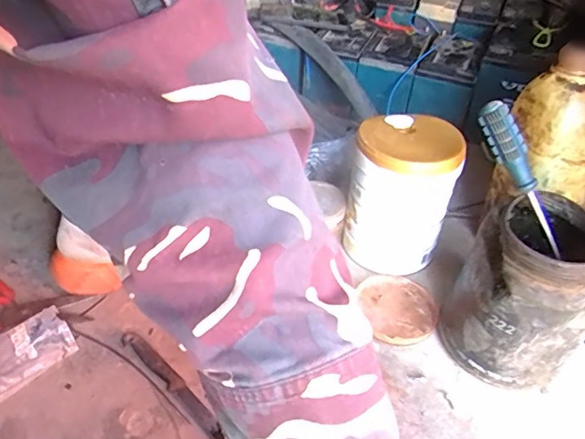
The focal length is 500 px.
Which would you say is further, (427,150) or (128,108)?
(427,150)

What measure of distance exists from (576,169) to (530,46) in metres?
0.33

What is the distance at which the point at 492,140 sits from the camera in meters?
0.49

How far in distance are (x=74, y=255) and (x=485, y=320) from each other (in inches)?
18.09

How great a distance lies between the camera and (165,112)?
0.22 metres

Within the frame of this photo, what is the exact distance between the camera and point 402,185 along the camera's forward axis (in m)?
0.57

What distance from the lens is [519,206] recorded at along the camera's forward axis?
0.55m

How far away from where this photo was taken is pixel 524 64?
0.79m

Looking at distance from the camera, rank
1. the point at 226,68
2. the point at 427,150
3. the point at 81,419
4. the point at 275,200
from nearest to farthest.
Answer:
the point at 226,68 → the point at 275,200 → the point at 81,419 → the point at 427,150

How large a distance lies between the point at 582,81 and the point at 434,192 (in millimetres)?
191

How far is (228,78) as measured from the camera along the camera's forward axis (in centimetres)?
22.3

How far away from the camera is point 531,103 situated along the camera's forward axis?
574 millimetres

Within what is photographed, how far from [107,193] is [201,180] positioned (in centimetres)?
5.4

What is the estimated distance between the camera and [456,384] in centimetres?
53.5

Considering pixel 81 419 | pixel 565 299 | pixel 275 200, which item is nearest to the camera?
pixel 275 200

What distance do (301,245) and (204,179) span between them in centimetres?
5.8

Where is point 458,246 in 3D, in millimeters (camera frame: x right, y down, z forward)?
(230, 37, 695)

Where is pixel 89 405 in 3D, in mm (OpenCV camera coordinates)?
(-209, 191, 510)

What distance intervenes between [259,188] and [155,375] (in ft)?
1.20

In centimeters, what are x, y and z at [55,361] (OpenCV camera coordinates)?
(-25.6, 15.4, 53.6)

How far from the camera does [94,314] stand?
0.59 meters

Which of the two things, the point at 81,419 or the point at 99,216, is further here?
the point at 81,419
